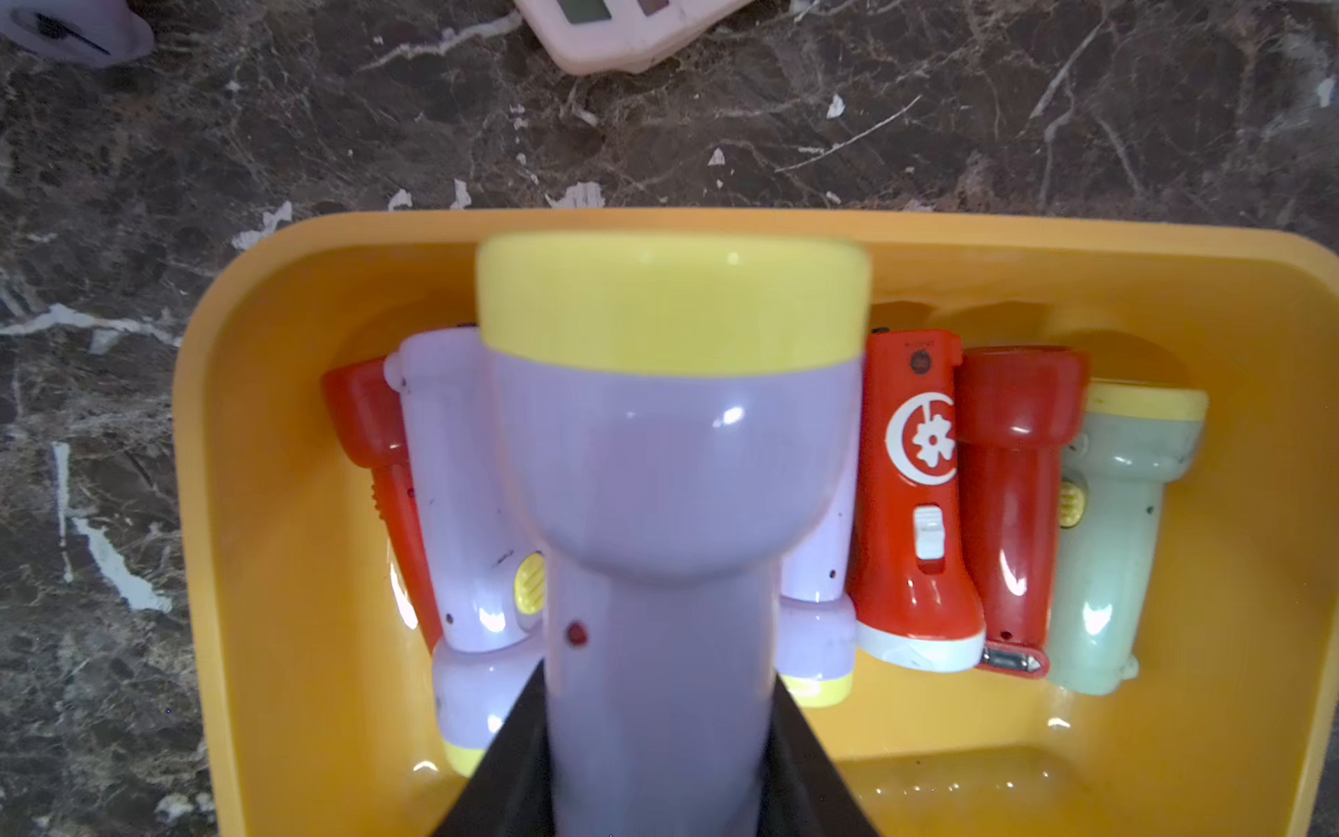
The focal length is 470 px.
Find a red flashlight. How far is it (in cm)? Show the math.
Position in the image: (1020, 385)
Edge pixels: (989, 667), (1025, 346)
Span in the image = √((1025 - 989)² + (667 - 346)²) = 323 px
Actual span ≈ 11.4 cm
Depth = focal length × actual span / span in the image = 470 × 11.4 / 323 = 16.6 cm
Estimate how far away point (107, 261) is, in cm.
18.2
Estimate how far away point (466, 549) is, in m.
0.131
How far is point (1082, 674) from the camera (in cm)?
19.1
